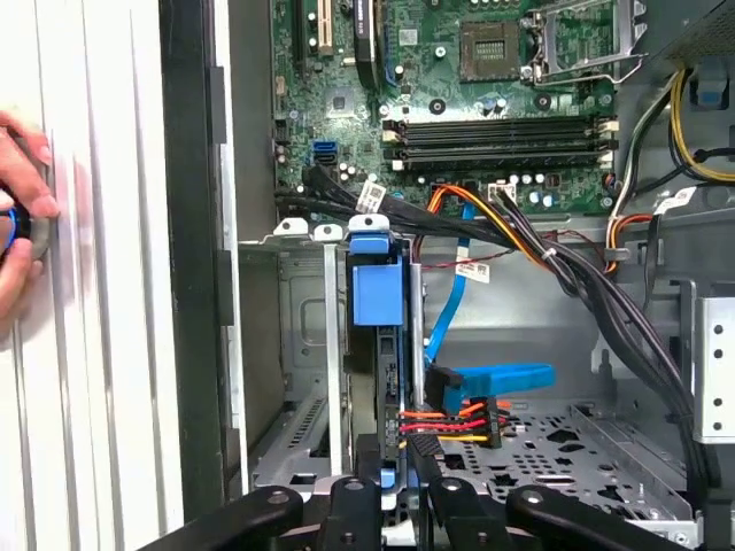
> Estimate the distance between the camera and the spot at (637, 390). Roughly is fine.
Around 12 inches.
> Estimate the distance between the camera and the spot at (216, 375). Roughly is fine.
Around 7 inches.
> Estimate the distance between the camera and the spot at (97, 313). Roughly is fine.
Around 15 inches.
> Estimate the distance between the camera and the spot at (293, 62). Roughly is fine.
Around 13 inches.
